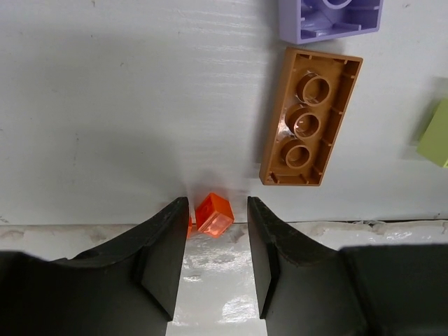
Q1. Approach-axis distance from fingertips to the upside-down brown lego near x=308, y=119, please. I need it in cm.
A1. 1.8 cm

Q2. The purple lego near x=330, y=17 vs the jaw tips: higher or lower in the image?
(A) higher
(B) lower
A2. A

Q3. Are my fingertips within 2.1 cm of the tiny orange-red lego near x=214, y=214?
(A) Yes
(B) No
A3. A

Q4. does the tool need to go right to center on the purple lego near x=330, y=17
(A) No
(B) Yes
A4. B

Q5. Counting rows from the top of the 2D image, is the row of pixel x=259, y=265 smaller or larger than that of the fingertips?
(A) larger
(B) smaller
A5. A

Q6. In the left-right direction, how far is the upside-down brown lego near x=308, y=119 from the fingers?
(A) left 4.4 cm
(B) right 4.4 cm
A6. B

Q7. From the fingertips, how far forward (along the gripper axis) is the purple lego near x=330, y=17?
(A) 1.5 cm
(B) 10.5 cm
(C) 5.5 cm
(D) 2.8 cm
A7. D

